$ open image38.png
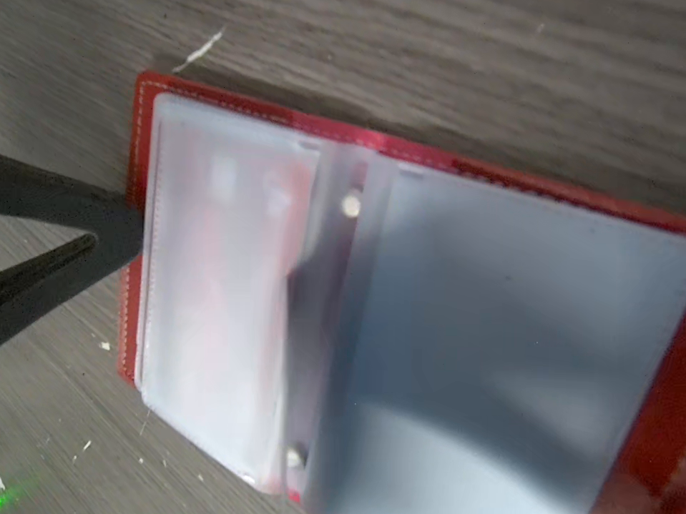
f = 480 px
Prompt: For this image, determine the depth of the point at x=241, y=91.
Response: 131 mm

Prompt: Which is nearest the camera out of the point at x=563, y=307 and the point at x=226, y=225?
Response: the point at x=563, y=307

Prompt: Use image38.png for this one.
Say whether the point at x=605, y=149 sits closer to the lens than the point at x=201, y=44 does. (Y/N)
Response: Y

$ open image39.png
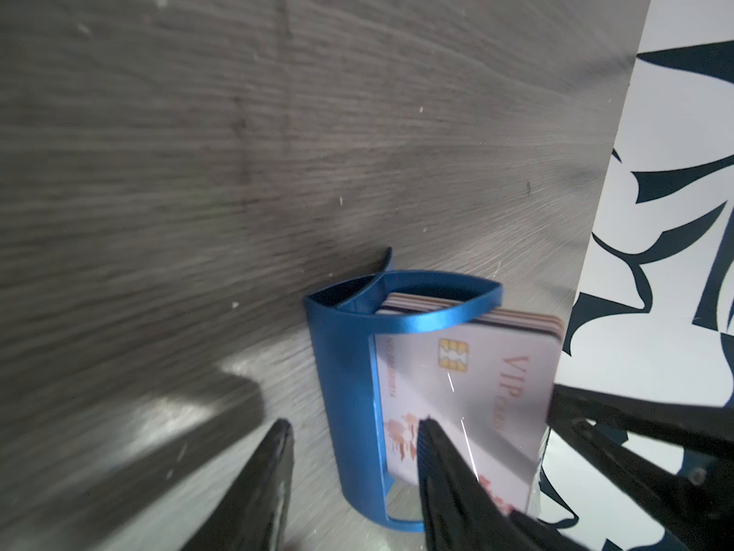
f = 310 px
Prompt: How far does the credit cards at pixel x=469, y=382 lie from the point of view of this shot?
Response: 100 mm

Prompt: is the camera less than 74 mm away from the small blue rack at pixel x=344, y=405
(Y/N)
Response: N

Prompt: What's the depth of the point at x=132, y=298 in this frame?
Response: 64 mm

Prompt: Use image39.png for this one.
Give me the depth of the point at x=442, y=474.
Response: 75 mm

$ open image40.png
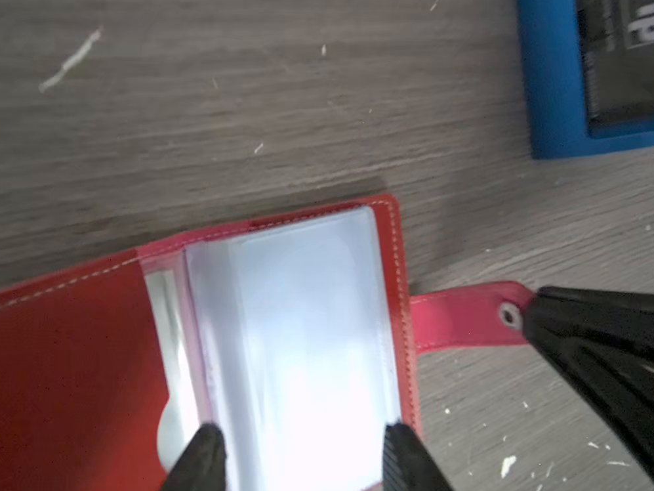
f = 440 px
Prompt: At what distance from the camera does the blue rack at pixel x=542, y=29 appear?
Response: 195 mm

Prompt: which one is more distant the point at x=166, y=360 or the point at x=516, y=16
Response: the point at x=516, y=16

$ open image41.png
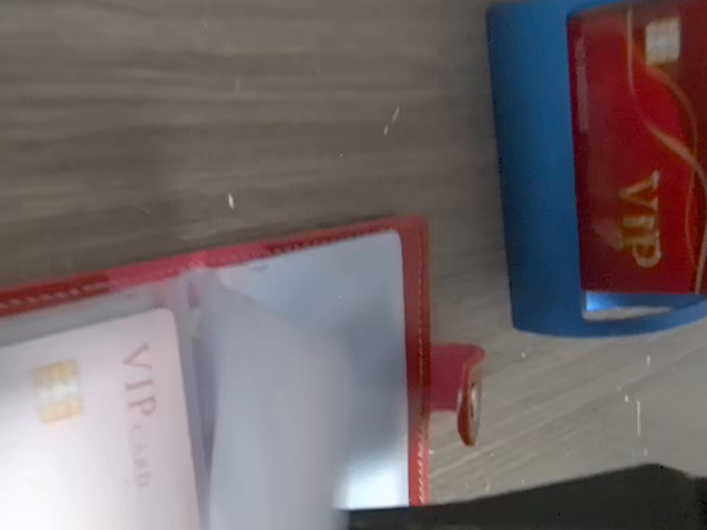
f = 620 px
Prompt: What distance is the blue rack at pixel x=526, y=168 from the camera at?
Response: 216 mm

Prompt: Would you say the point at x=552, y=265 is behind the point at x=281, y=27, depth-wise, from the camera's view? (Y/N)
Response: Y

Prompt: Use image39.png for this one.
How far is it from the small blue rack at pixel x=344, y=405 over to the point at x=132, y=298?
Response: 73 mm

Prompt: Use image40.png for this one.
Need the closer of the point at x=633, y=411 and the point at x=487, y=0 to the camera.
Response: the point at x=633, y=411

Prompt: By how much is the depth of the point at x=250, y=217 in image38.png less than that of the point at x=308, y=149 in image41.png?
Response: 40 mm

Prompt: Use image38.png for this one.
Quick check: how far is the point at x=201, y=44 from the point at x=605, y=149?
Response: 105 mm

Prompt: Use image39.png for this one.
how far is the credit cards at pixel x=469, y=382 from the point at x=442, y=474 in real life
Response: 32 mm

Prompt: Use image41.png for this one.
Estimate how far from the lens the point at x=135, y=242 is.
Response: 137 mm

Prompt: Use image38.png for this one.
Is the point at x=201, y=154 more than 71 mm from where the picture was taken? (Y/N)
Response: Y

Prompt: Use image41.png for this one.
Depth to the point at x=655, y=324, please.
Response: 225 mm

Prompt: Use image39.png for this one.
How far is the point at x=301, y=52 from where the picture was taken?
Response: 78 mm

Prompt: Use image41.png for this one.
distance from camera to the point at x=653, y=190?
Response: 209 mm

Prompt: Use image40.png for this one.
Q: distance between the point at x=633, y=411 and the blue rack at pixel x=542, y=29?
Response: 146 mm

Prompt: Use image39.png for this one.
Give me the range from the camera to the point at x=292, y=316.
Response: 98 mm

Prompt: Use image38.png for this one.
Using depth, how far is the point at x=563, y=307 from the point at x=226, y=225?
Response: 85 mm

